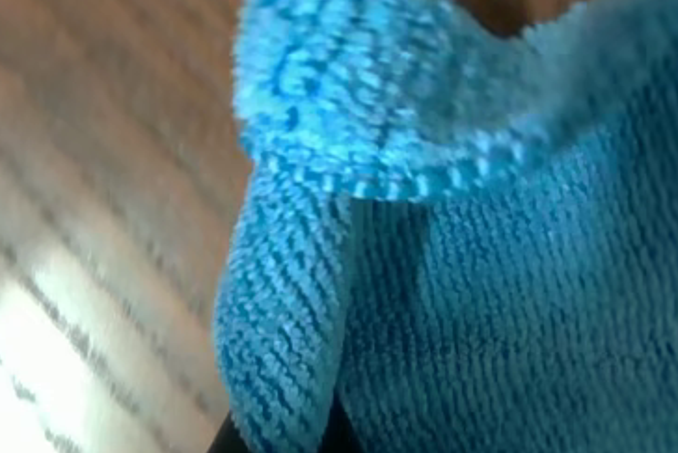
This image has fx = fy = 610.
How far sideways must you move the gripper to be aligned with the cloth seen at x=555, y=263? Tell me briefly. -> About 4.3 cm to the right, I think.
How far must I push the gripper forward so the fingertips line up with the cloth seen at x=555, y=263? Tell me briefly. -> 1.2 cm ahead.
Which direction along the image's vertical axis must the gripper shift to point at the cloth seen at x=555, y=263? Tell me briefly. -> Should be up.
